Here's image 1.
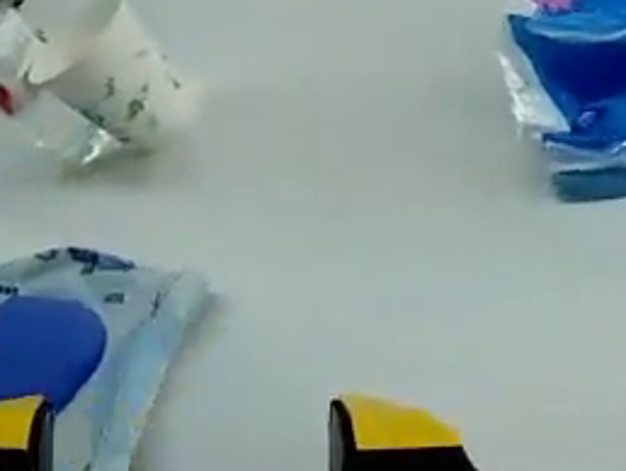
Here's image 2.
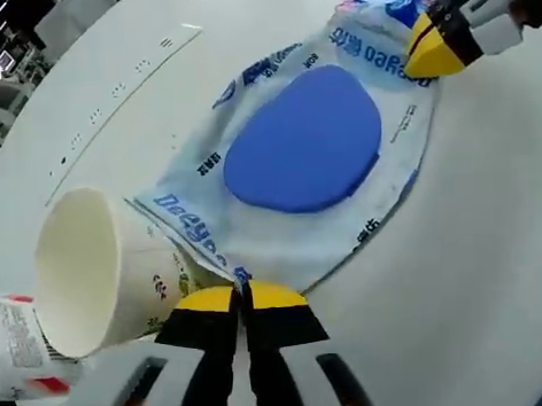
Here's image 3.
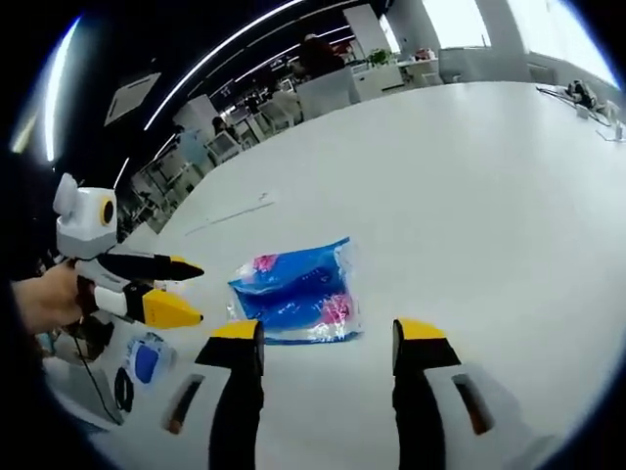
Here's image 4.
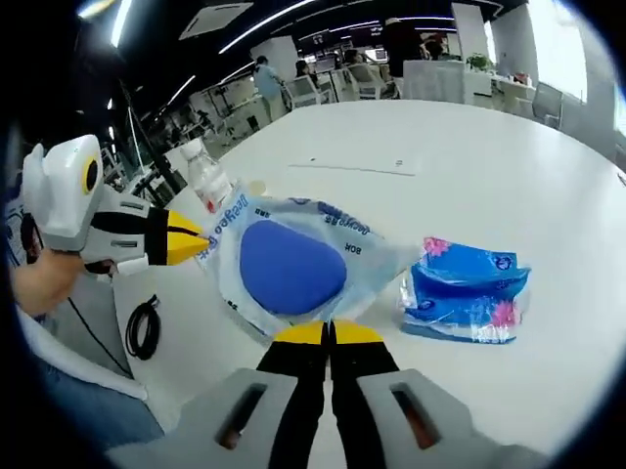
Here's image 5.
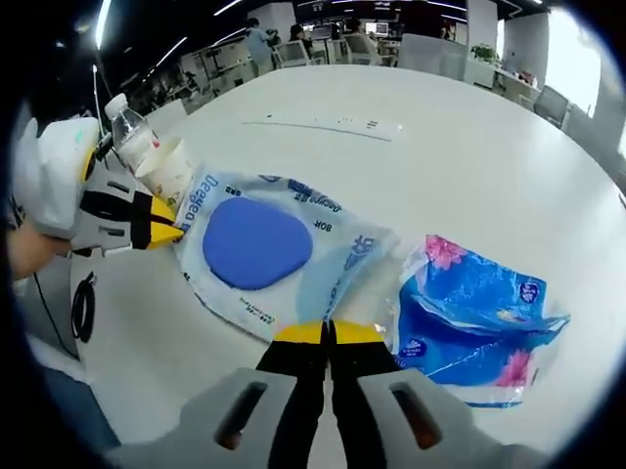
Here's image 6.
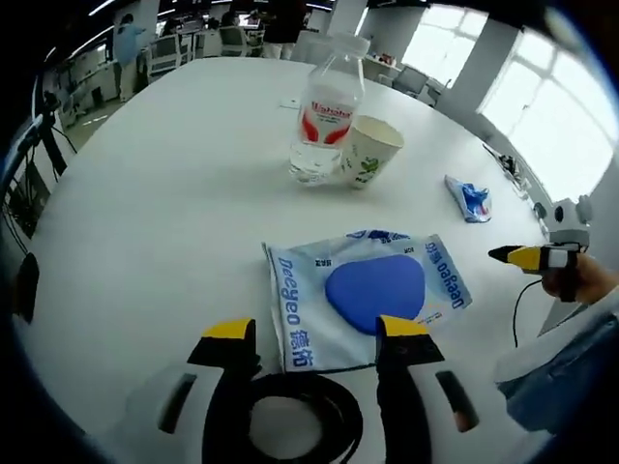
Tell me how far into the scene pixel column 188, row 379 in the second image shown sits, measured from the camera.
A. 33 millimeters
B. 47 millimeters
B
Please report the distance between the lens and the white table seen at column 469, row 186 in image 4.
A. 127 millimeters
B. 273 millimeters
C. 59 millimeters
B
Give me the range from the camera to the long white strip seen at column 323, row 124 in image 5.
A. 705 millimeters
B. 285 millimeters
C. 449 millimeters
B
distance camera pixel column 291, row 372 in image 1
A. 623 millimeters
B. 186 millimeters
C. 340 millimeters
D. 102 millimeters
B
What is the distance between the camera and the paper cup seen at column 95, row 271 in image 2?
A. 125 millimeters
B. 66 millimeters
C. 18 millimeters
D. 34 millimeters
B
